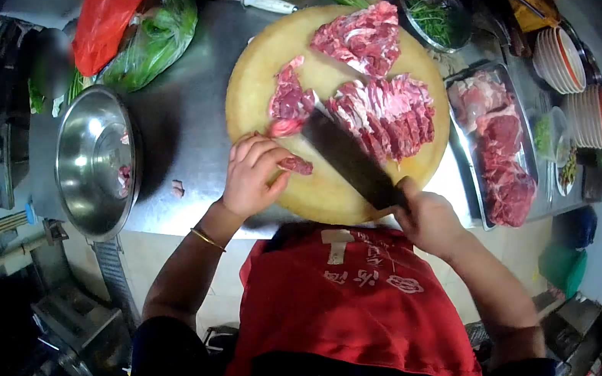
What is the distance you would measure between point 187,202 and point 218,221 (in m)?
0.17

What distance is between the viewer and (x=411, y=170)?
39.2cm

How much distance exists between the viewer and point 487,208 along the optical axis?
1.355 feet

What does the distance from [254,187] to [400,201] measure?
216 mm

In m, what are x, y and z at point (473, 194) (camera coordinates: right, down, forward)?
(0.392, 0.015, 0.432)

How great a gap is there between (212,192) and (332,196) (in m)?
0.24

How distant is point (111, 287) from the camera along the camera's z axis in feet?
4.21

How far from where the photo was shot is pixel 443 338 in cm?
15.6

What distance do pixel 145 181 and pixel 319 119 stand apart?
0.41 m

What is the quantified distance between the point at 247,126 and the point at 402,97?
0.27 meters

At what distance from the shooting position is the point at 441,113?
0.37 meters

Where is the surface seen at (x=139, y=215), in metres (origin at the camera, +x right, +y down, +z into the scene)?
(-0.399, 0.069, 0.481)

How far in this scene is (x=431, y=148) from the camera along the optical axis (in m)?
0.38

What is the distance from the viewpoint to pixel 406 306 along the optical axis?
0.648 feet

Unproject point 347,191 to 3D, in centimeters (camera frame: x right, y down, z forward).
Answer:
(7.9, 0.6, 40.0)

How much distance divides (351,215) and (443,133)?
239 millimetres

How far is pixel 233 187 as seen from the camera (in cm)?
35.3

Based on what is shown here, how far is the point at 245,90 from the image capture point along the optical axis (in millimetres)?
379
